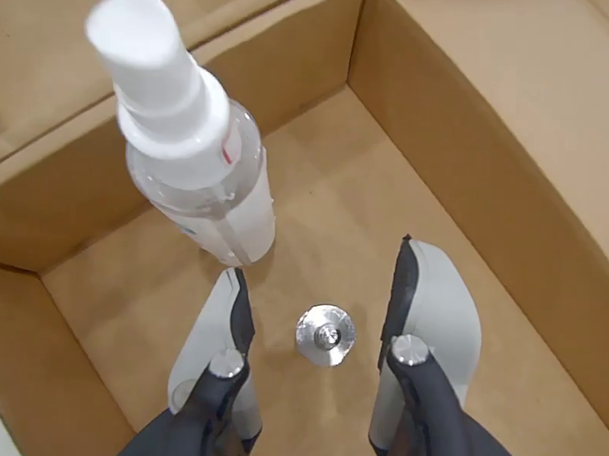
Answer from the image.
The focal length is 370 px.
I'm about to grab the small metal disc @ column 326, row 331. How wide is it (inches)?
1.2
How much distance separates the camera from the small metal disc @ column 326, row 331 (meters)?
0.197
